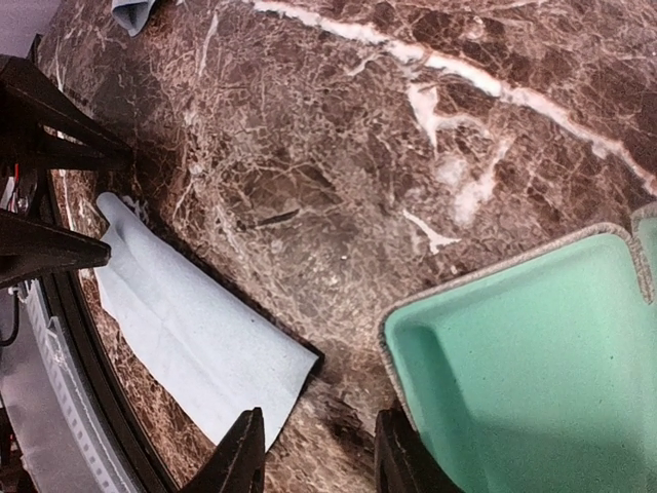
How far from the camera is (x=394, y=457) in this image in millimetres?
71

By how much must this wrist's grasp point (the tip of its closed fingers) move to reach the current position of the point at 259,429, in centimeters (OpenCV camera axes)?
(-1.7, -0.2, -0.6)

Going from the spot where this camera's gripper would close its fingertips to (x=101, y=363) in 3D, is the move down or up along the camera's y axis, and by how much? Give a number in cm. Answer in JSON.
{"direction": "down", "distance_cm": 2.0}

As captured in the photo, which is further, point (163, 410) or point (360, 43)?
point (163, 410)

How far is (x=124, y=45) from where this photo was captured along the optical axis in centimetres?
17.5

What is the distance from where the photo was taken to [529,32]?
3.00 inches

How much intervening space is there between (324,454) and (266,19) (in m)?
0.166

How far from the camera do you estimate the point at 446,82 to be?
8.9 centimetres

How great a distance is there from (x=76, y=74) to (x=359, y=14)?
9.62 inches

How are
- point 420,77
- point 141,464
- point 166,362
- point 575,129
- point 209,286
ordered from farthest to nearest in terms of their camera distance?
point 141,464 > point 166,362 > point 209,286 > point 420,77 > point 575,129

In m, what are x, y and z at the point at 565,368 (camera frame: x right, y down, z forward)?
(0.063, 0.031, 0.072)

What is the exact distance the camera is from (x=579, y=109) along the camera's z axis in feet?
0.235

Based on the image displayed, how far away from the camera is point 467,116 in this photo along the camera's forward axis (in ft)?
0.286

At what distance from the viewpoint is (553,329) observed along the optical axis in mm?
73

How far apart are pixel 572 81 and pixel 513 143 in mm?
27

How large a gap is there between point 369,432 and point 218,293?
0.230ft

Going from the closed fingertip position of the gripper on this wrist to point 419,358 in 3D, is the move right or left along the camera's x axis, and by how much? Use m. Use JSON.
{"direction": "right", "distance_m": 0.025}

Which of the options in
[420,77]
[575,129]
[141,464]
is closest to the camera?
[575,129]

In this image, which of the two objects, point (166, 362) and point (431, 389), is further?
point (166, 362)

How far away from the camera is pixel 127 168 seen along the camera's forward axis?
0.535 ft

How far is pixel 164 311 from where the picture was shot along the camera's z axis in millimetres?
143

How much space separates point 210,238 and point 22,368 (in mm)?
364

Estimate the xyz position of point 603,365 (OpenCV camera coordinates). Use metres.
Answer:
(0.073, 0.030, 0.067)

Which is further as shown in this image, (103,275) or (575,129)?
(103,275)

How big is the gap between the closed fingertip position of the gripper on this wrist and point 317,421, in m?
0.018

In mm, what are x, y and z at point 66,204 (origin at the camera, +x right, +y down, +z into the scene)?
(-181, -30, 207)

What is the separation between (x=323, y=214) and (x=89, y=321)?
0.176 m
